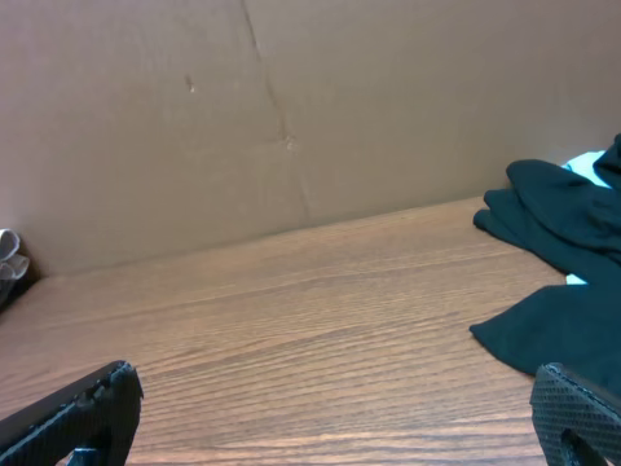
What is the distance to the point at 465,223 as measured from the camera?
1.766 feet

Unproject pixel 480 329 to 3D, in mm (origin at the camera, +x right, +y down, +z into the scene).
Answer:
(147, 83, 353)

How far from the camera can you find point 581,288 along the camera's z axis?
0.347 meters

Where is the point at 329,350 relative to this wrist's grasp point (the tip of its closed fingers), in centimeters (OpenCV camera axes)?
(1.2, 7.4, 29.5)

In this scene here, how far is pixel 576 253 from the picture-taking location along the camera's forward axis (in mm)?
393

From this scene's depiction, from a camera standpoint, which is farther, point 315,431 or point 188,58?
point 188,58

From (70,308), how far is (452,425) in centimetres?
55.6

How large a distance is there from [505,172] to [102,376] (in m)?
0.615

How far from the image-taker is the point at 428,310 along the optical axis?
0.403 m

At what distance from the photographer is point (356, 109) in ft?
1.859

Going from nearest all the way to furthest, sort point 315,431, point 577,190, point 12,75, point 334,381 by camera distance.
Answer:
point 315,431
point 334,381
point 577,190
point 12,75

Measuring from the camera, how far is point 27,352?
53.7 centimetres

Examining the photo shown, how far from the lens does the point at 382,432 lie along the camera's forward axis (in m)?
0.297

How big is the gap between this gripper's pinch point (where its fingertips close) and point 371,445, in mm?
229

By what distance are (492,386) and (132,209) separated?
57.1cm

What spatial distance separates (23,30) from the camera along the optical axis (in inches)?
21.55

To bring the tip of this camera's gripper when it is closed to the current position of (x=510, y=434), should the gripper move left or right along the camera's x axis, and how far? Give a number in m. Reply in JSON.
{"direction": "right", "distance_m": 0.126}

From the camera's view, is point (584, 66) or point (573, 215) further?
point (584, 66)

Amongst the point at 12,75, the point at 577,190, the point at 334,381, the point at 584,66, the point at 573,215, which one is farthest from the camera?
the point at 12,75

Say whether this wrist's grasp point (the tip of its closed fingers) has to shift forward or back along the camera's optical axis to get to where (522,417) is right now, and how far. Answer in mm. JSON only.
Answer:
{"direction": "forward", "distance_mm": 181}

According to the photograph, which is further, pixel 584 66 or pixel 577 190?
pixel 584 66

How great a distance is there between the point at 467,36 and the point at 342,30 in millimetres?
157

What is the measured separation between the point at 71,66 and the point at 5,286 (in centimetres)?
37.3

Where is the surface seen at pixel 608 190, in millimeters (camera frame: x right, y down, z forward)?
(342, -48, 457)

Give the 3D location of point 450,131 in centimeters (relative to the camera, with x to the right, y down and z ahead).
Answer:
(19.5, -14.1, 57.1)

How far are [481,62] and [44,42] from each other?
22.12 inches

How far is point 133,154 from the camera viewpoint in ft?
2.041
